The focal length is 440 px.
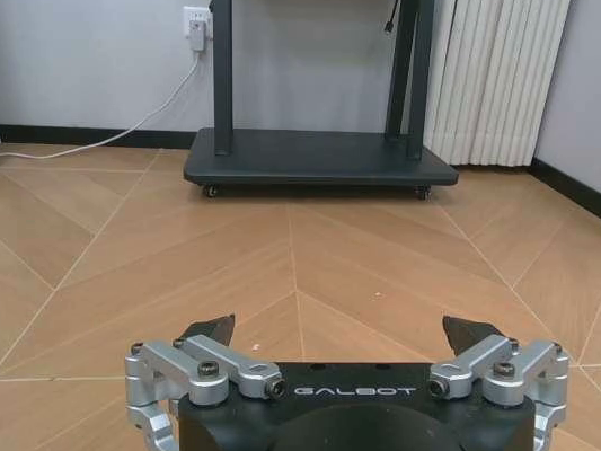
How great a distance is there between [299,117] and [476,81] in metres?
0.565

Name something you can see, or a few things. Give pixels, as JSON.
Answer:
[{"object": "white cord", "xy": [124, 133]}]

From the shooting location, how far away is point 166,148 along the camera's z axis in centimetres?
148.3

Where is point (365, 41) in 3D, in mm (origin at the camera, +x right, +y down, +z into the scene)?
(207, -583, 1380)

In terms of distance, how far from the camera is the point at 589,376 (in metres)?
0.606

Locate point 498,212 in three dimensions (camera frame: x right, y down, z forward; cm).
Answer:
(52.2, -3.4, 113.8)

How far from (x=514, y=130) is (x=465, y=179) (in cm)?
23.3

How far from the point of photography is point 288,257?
2.861 ft

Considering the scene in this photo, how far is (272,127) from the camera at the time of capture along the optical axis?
1.479 meters

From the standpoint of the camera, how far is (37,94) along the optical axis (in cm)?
139.2

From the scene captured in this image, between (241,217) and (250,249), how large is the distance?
0.159 meters

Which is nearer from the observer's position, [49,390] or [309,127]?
[49,390]

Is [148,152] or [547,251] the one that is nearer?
[547,251]

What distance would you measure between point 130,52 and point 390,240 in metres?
0.989

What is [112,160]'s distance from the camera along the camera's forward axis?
53.05 inches

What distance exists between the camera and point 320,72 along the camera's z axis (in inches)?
55.70

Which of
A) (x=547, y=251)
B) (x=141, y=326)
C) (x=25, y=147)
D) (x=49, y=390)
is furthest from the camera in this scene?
(x=25, y=147)

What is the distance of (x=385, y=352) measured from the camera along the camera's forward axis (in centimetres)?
63.7
